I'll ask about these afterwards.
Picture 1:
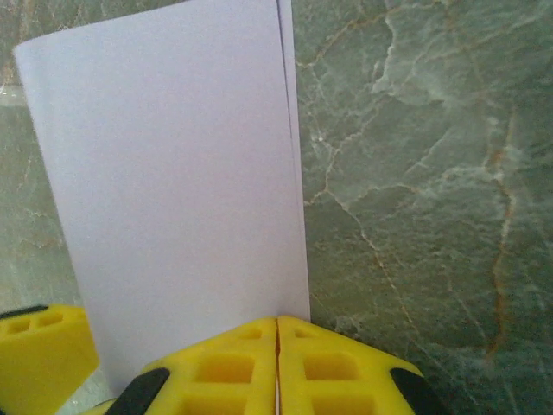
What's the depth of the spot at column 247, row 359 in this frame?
0.070 meters
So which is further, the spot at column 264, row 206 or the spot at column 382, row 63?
the spot at column 264, row 206
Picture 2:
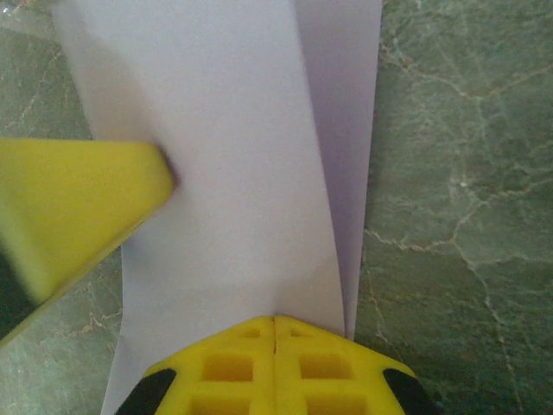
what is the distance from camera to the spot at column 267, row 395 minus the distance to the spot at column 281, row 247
-0.028 meters
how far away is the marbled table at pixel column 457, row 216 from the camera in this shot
0.063 meters
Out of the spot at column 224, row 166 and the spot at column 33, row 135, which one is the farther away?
the spot at column 33, row 135
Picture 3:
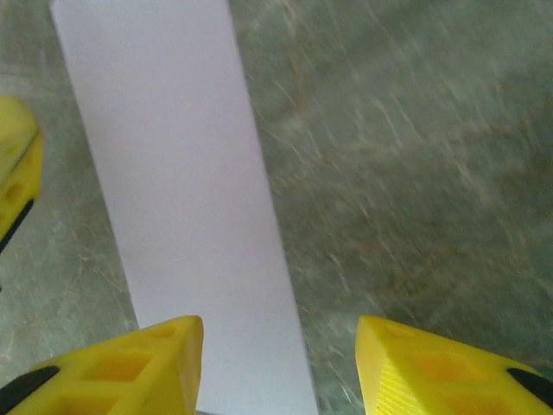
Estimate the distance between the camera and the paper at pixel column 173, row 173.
0.140 meters
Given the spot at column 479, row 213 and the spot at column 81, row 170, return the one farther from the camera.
the spot at column 81, row 170
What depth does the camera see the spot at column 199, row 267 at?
0.142 meters
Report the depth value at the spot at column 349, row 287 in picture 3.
0.102 meters
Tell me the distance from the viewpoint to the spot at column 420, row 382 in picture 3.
0.060 meters
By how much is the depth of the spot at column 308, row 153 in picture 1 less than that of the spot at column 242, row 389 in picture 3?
0.065 meters
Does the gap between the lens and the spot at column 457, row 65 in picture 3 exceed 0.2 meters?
no
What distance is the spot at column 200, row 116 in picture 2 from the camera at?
0.090 meters
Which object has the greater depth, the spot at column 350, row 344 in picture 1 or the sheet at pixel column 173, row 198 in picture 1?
the sheet at pixel column 173, row 198 in picture 1
